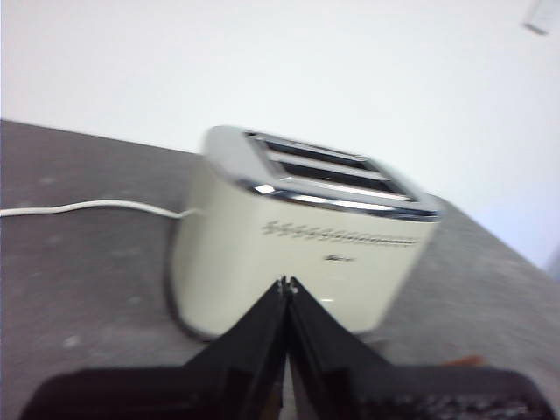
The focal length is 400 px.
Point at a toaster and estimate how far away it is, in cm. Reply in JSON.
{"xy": [324, 216], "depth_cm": 33.5}
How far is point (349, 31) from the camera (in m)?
0.797
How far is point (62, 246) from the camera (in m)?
0.447
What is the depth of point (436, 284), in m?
0.665
